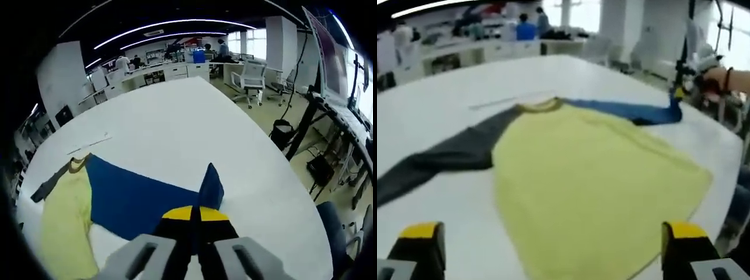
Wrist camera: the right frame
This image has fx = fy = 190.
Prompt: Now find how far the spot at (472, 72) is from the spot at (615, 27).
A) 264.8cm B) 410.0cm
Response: B)

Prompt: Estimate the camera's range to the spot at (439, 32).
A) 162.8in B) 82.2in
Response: A)

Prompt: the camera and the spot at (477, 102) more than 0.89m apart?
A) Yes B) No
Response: B)

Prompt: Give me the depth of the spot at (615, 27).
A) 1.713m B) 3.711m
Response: B)

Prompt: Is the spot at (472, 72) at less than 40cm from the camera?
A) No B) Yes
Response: A)

